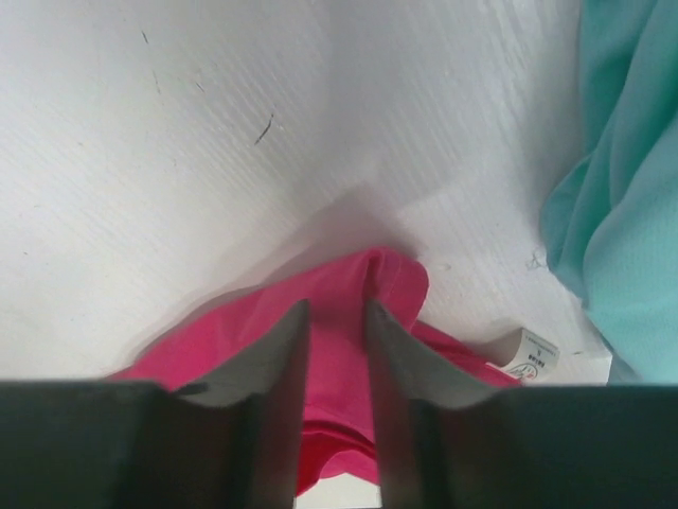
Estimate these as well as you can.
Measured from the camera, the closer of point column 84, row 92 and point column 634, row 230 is point column 634, row 230.
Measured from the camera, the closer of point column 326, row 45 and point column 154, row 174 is point column 326, row 45.
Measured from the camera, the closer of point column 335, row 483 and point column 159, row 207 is point column 159, row 207.
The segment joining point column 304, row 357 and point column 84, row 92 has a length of 12.4 cm.
